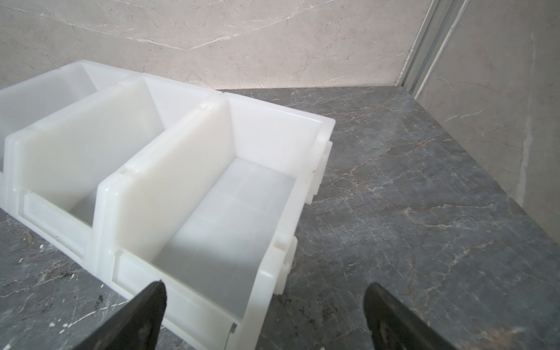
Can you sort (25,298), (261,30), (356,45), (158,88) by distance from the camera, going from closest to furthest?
(25,298), (158,88), (261,30), (356,45)

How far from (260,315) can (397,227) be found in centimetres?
16.9

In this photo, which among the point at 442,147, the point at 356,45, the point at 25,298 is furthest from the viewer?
the point at 356,45

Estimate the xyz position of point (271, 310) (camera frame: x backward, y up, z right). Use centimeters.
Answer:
(-15.8, -9.8, -0.7)

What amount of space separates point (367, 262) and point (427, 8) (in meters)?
0.42

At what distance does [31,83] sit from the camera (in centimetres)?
22.7

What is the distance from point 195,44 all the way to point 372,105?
0.34 meters

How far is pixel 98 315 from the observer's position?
14.7 centimetres

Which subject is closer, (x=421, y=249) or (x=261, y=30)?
(x=421, y=249)

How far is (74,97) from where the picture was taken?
0.880 feet

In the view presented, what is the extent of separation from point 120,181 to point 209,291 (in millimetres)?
104

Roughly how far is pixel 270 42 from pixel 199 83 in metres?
0.16

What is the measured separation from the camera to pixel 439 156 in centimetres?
28.3

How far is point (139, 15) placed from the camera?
1.092ft

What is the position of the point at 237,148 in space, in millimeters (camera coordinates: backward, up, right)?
(-247, 31, -53)

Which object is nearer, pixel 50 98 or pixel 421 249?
pixel 421 249

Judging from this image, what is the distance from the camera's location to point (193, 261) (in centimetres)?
17.5

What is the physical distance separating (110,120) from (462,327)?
36.5 centimetres

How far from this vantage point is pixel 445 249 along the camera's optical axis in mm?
199

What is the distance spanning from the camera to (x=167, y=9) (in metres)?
0.33

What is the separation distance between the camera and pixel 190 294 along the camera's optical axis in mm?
116

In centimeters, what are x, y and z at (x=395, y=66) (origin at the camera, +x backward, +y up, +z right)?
(-42.7, 20.4, 23.0)

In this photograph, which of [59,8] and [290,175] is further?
[59,8]
